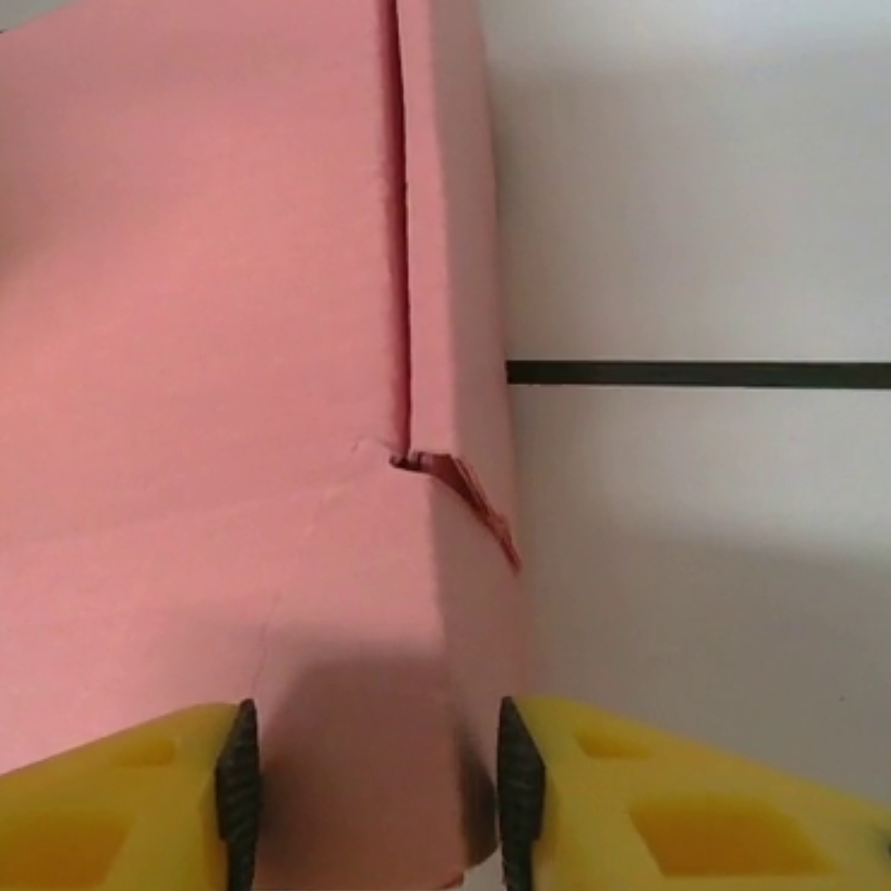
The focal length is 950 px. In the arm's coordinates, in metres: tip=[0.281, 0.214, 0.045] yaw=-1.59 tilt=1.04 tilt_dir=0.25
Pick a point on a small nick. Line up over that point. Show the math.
Small nick: at (445, 469)
Spot straight below the gripper: (380, 751)
Gap right in the image ≈ 0.010 m
Gap up in the image ≈ 0.027 m
Image right, in the arm's axes = (cos(yaw), sin(yaw)) = (cos(-1.59), sin(-1.59)) = (-0.019, -1.000)
Image up, in the arm's axes = (-sin(yaw), cos(yaw)) = (1.000, -0.019)
Move = gap right × image right + gap up × image up = 0.010 × (-0.019, -1.000) + 0.027 × (1.000, -0.019) = (0.027, -0.011) m
Target = tip + move = (0.281, 0.214) + (0.027, -0.011) = (0.308, 0.203) m
Distance to move = √(0.027² + (-0.011)²) = 0.029 m
Lined up to begin with (within 0.02 m)? 0.029 ≥ 0.02, so no
